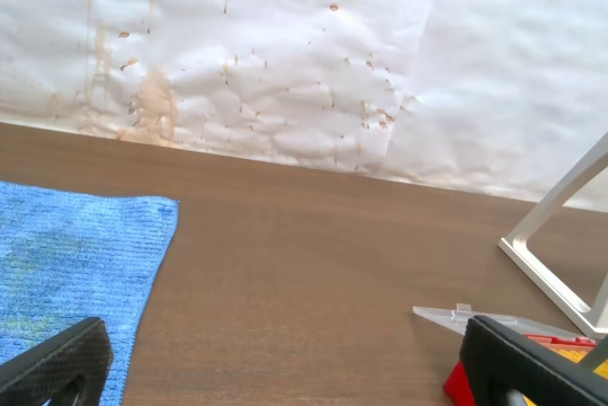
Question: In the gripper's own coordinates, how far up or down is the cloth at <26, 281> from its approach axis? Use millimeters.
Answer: 120 mm down.

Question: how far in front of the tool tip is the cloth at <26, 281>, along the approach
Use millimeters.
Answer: 160 mm.

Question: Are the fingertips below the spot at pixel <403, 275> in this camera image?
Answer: Yes.

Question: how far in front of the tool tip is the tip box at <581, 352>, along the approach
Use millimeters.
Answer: 144 mm.

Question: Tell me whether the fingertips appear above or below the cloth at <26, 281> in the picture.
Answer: Below.

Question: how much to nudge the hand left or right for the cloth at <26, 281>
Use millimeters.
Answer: 223 mm left.

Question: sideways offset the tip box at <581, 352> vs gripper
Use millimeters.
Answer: 227 mm right.

